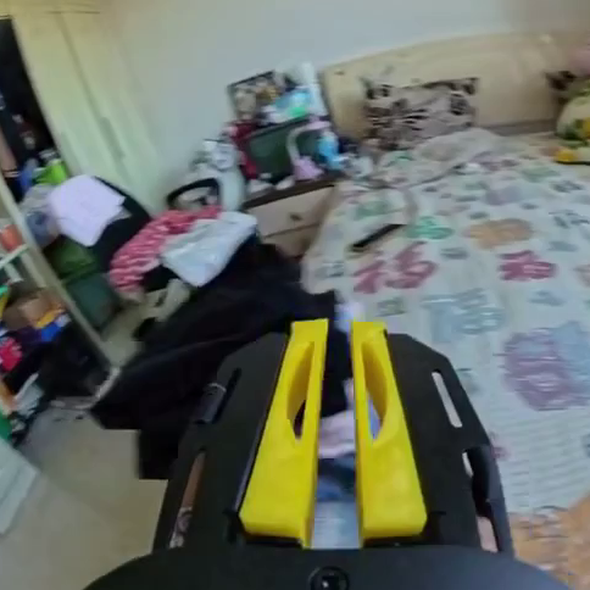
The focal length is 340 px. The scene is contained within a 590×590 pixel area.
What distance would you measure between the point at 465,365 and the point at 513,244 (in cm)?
49.8

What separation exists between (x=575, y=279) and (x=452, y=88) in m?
1.814

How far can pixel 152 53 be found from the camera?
2555mm

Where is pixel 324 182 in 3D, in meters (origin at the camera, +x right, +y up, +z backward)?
(0.180, 0.725, -2.141)

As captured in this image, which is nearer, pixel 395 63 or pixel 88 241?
pixel 88 241

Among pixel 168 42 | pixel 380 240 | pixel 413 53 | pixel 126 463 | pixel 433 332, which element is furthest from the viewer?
pixel 168 42

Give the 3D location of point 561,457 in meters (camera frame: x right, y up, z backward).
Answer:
(0.376, -0.233, -0.359)

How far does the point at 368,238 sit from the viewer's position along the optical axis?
4.032 feet

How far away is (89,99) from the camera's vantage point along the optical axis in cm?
240.8

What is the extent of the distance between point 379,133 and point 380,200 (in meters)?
0.765

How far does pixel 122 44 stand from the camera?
2554 mm

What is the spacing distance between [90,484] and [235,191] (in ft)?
6.827

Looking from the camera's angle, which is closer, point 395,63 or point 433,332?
point 433,332

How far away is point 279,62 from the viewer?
2378mm

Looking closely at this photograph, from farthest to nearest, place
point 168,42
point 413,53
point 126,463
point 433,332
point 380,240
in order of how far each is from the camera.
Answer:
point 168,42
point 413,53
point 126,463
point 380,240
point 433,332

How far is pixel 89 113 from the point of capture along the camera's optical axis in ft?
7.920

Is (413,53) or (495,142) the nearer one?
(495,142)

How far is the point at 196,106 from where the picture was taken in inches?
107.95

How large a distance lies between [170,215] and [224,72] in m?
1.492

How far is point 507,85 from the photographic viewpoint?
1846mm

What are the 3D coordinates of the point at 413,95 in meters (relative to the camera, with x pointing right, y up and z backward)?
(0.723, 1.293, -1.910)

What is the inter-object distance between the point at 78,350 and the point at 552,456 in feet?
8.256

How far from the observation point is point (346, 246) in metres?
1.239
